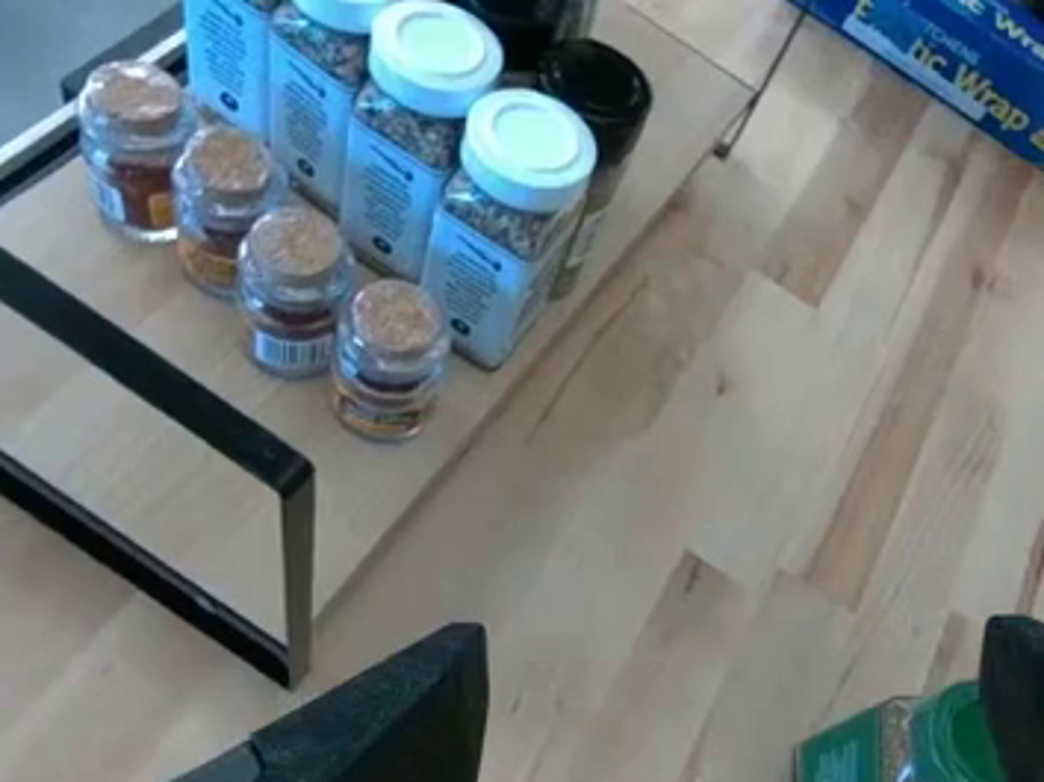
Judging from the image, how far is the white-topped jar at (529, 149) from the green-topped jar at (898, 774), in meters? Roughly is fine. ~0.25 meters.
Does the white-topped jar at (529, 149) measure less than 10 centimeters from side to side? Yes.
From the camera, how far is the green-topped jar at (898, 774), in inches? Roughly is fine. ~13 inches.
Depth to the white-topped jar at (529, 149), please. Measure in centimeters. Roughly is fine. ~32 centimeters.
